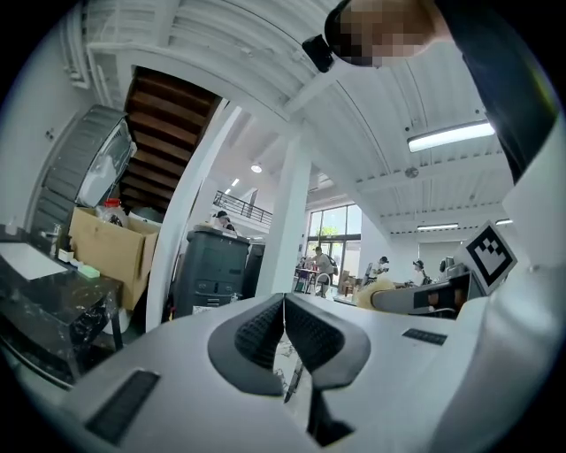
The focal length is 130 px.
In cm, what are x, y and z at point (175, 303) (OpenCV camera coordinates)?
(-88.7, 61.6, 84.3)

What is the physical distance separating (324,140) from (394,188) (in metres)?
1.830

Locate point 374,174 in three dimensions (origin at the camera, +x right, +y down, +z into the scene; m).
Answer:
(1.682, -0.992, 2.081)

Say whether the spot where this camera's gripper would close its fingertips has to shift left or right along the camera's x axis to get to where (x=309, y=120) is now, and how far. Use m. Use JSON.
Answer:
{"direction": "right", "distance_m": 0.333}

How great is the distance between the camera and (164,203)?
201.0 centimetres

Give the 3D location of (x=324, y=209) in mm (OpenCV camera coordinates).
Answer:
(2041, -961, 6426)

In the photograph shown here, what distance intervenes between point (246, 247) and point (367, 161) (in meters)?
2.254

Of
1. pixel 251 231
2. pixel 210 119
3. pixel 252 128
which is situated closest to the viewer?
pixel 210 119

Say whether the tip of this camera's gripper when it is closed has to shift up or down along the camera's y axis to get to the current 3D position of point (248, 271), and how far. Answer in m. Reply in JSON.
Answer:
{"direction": "down", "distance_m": 0.457}

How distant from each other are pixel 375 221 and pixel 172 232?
13.832 feet

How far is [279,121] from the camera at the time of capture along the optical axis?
1273 millimetres

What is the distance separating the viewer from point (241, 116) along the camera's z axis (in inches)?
105.04

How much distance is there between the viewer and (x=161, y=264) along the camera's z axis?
2.338ft

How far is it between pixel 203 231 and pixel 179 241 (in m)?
0.621

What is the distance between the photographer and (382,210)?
10.481 feet

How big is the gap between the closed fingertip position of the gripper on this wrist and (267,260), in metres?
1.074

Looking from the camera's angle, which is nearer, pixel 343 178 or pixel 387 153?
pixel 387 153

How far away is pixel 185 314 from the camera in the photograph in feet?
2.674

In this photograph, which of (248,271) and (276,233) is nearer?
(276,233)

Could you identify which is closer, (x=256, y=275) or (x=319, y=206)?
(x=256, y=275)

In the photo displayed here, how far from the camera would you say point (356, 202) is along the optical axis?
8.617 feet

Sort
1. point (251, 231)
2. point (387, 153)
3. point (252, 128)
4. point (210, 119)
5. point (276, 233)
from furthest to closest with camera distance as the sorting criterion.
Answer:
1. point (251, 231)
2. point (252, 128)
3. point (387, 153)
4. point (210, 119)
5. point (276, 233)

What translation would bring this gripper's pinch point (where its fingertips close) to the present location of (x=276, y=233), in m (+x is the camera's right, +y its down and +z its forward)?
(-0.066, -0.013, 1.056)

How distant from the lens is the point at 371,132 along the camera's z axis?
1.347 metres

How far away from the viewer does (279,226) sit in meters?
1.160

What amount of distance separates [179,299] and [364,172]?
3.109 meters
